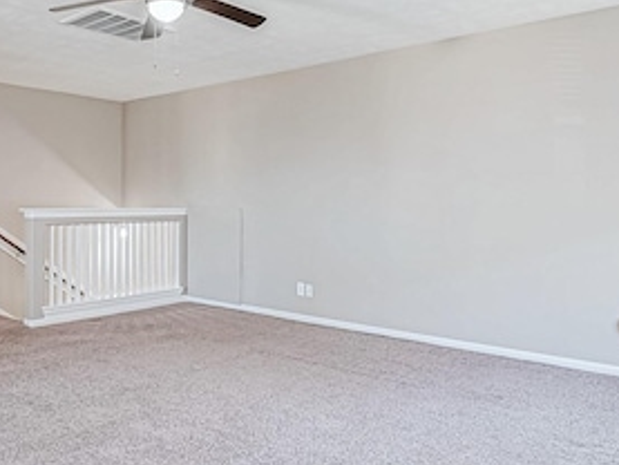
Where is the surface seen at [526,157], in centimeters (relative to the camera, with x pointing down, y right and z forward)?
(-58, 157, 505)

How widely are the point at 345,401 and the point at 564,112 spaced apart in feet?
8.84

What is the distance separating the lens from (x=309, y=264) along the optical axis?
20.3ft

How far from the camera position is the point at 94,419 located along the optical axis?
10.7 ft

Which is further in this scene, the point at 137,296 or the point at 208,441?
the point at 137,296

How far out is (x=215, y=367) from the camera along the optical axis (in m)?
4.38

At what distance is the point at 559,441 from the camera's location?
348 centimetres

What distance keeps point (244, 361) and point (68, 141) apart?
395 centimetres

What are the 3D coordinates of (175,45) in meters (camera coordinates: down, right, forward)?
(-1.61, -1.18, 5.06)

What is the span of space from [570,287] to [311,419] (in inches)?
94.4

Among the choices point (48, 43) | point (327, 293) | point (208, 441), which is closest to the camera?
point (208, 441)

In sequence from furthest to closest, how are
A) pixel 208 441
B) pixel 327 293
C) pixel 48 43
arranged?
pixel 327 293 → pixel 48 43 → pixel 208 441

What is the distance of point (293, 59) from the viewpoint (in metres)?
5.71

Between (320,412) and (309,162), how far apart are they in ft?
9.99

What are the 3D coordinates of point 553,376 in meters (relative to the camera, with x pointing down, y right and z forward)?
(0.97, 1.58, 4.66)

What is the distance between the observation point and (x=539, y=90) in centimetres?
496

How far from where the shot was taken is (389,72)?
561 centimetres

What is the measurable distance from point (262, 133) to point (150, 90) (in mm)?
1590

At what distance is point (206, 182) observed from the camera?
691cm

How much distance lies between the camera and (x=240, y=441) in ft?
10.2

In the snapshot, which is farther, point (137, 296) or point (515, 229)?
point (137, 296)

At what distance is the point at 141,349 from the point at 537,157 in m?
3.37
